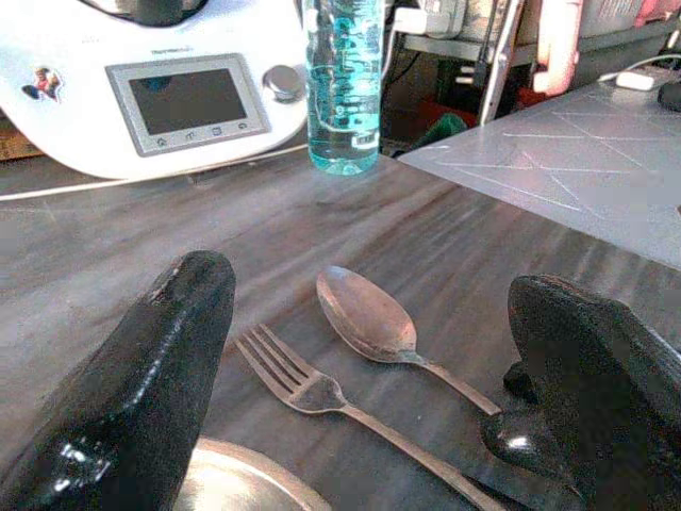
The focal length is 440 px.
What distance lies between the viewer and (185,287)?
0.079 m

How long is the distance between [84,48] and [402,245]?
31.3 centimetres

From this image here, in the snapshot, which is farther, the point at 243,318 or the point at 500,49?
the point at 500,49

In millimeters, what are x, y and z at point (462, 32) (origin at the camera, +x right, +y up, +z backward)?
(173, 320, -619)

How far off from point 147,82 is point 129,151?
69 mm

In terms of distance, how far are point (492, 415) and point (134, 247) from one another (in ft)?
0.854

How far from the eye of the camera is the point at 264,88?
1.400 feet

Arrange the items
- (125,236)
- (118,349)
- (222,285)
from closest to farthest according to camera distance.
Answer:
(118,349)
(222,285)
(125,236)

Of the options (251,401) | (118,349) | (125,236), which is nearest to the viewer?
(118,349)

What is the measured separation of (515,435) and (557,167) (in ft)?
1.177

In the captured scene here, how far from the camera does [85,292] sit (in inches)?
10.57

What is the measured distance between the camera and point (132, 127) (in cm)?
36.3

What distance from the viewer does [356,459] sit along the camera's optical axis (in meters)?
0.181

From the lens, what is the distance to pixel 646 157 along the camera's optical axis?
1.568 ft

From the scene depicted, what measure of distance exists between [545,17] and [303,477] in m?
0.547

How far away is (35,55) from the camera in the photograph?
34.3cm

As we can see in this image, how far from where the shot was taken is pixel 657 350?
6.7 cm

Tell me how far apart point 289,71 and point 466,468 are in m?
0.387

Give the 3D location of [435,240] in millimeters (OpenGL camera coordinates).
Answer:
(70, 11, -327)

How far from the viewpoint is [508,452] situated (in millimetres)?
175

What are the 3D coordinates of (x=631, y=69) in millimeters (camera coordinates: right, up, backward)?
(528, 337, -782)

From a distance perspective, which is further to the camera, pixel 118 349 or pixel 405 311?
pixel 405 311

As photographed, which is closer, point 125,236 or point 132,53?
point 125,236
